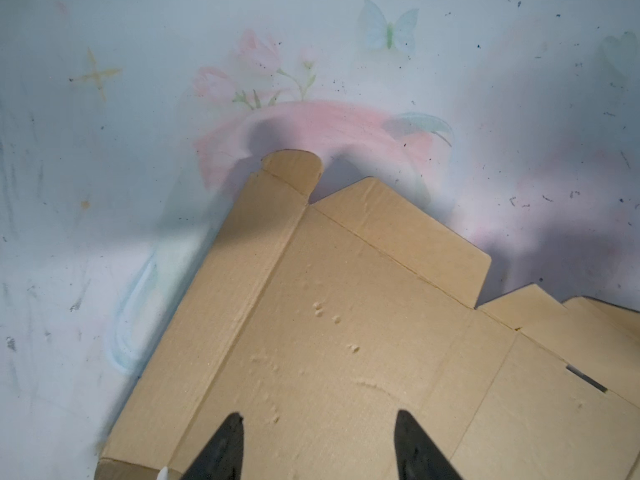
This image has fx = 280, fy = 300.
Based on this photo, what's the distance between pixel <70, 396> and pixel <216, 319> (millimeters)? Just the number. Answer: 103
Depth of pixel <70, 396> from the viewer (millimeters)? Just the number. Answer: 173
What is the depth value of pixel <163, 422> (millimeters)? Just the number. Answer: 177
How much distance separates the camera from pixel <256, 250> (millimeters)? Just the number. Answer: 190
Compare the depth of pixel <216, 319> and pixel <419, 118>. Which is farther? Answer: pixel <419, 118>
Estimate how far pixel <419, 118> lies from pixel <550, 419> in the physical scene. (in millimeters) Just the number. Answer: 244
